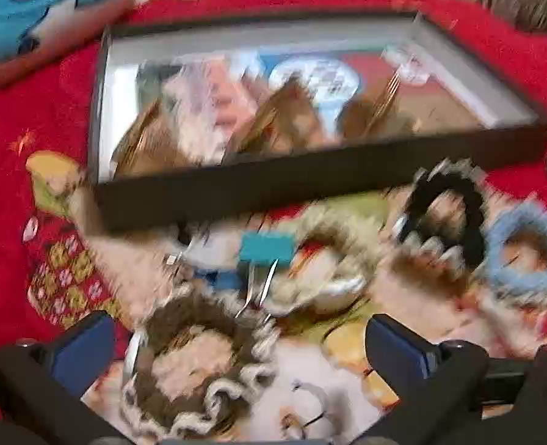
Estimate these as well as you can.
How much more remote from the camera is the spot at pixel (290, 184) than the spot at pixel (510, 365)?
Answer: 168 millimetres
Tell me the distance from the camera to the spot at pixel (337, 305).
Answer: 215 millimetres
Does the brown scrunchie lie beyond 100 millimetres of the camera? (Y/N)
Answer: Y
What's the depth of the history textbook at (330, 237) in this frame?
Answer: This photo doesn't show any history textbook.
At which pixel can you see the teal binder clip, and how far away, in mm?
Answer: (265, 249), 220 millimetres
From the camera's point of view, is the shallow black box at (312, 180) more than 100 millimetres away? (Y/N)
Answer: Y
